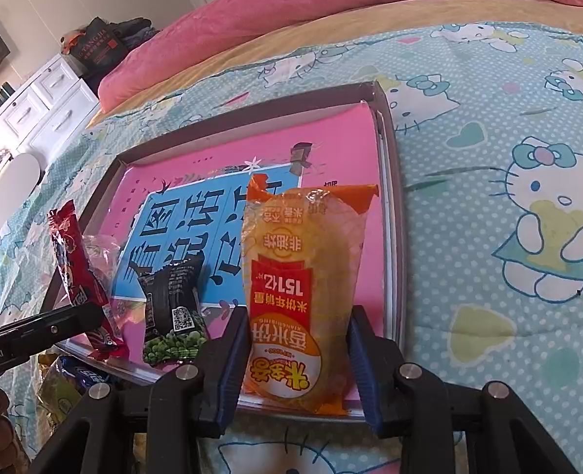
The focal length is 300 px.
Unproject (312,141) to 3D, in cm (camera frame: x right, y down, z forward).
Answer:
(1.6, -7.6, 23.2)

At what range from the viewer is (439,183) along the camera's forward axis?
0.558 feet

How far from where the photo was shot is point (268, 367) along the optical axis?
10.5 centimetres

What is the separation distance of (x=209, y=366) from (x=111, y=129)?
0.576 metres

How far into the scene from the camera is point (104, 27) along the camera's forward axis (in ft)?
4.345

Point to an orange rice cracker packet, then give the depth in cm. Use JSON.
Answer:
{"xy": [305, 276], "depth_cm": 9.9}

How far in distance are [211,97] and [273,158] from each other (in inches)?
8.33

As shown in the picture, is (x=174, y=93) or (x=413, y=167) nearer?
(x=413, y=167)

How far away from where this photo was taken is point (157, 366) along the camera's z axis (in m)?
0.162

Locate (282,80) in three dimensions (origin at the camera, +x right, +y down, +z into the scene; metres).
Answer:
(-0.012, -0.187, 0.326)

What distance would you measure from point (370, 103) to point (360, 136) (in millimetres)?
36

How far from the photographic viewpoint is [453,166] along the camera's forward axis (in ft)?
0.561

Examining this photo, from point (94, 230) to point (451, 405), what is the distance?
0.340 m

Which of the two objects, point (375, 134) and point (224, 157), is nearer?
point (375, 134)

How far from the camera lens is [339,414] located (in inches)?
4.11

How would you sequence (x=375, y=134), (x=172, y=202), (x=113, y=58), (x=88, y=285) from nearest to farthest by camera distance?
1. (x=88, y=285)
2. (x=375, y=134)
3. (x=172, y=202)
4. (x=113, y=58)

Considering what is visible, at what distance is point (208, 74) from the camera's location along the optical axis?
1.407 feet

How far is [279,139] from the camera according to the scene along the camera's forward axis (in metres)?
0.250
